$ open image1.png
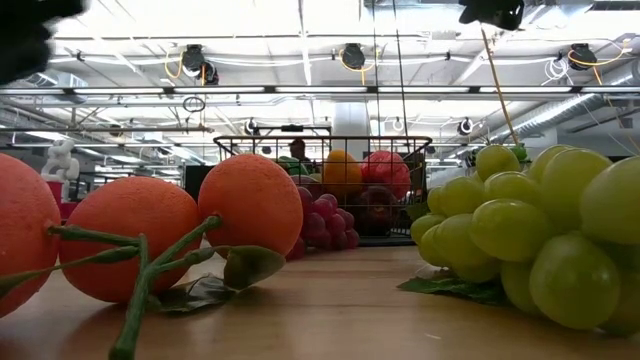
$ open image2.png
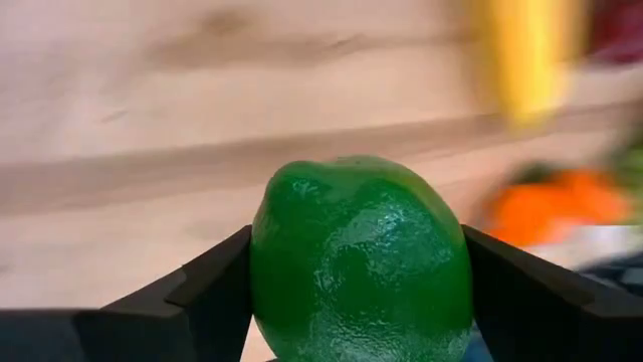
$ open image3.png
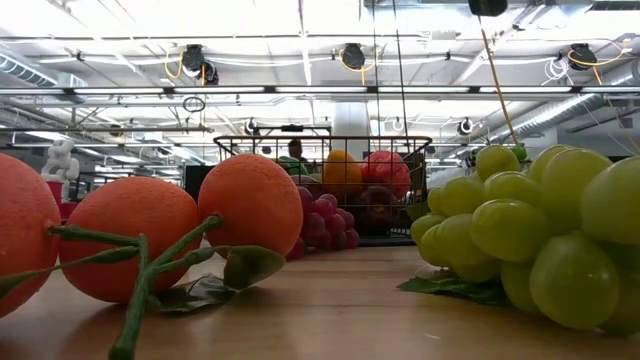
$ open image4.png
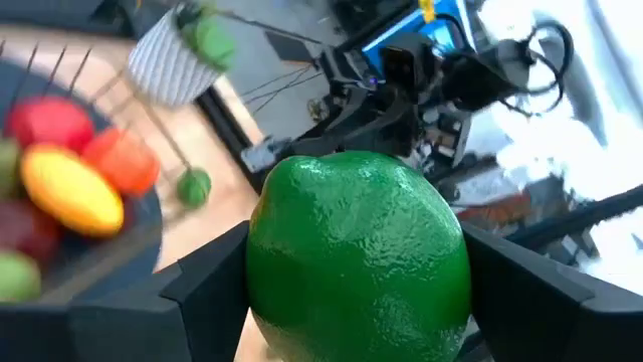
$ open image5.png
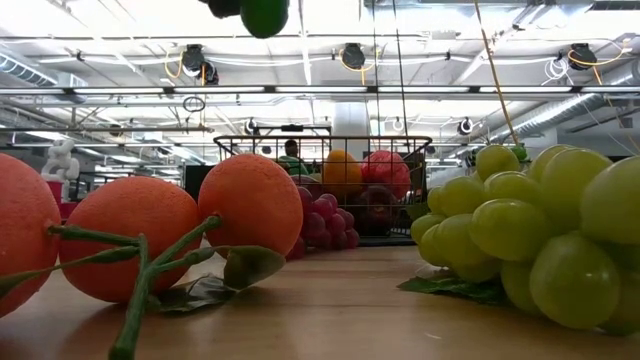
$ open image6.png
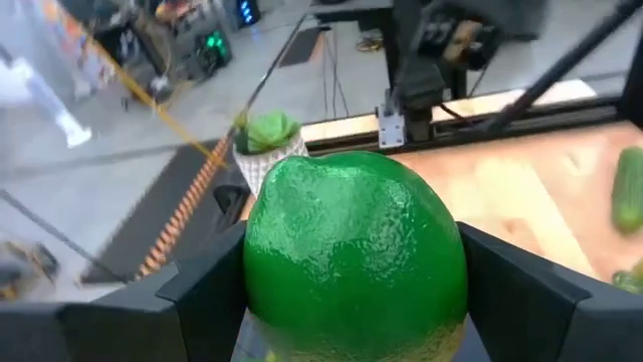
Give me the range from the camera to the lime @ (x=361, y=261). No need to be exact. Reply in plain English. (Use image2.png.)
From where the picture was taken, the lime @ (x=361, y=261) is about 7 cm away.
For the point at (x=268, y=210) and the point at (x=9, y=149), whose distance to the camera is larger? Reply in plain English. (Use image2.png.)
Of the point at (x=268, y=210) and the point at (x=9, y=149), the camera is farther from the point at (x=9, y=149).
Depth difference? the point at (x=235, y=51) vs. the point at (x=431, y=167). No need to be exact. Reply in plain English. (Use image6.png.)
The depth of the point at (x=235, y=51) exceeds that of the point at (x=431, y=167) by 446 cm.
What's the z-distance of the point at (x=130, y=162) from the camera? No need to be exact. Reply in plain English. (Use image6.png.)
The picture puts the point at (x=130, y=162) at a depth of 302 cm.
